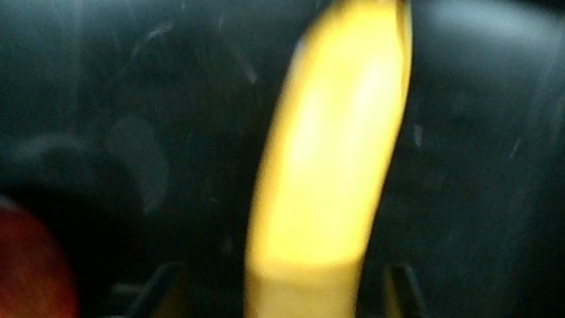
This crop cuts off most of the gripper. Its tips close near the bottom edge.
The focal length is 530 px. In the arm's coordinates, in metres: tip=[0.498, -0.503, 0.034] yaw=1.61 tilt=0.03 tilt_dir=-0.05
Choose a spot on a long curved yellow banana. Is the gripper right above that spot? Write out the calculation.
Long curved yellow banana: pixel (322, 211)
Going straight down, the gripper lands at: (284, 309)
Offset right in the picture ≈ 0.012 m
Offset up in the picture ≈ 0.035 m
Picture right, in the arm's axes = (cos(yaw), sin(yaw)) = (cos(1.61), sin(1.61)) = (-0.039, 0.999)
Picture up, in the arm's axes = (-sin(yaw), cos(yaw)) = (-0.999, -0.039)
Move = offset right * picture right + offset up * picture up = 0.012 * (-0.039, 0.999) + 0.035 * (-0.999, -0.039) = (-0.035, 0.011) m
Goal = tip + move = (0.498, -0.503) + (-0.035, 0.011) = (0.463, -0.492) m
Distance to move = sqrt((-0.035)^2 + 0.011^2) = 0.037 m
Lined up (within 0.02 m)? 0.037 >= 0.02, so no
